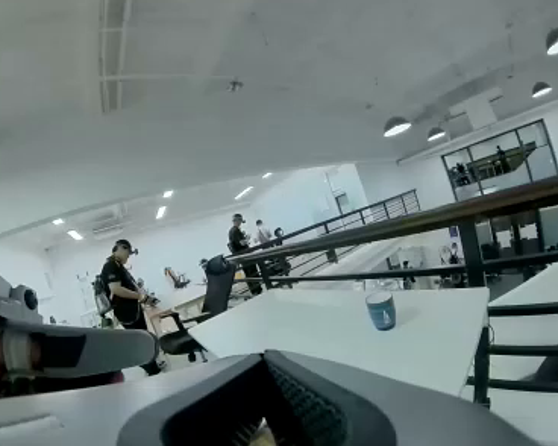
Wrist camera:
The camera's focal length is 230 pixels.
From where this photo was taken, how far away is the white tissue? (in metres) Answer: no white tissue in this image
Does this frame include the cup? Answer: yes
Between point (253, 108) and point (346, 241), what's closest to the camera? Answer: point (346, 241)
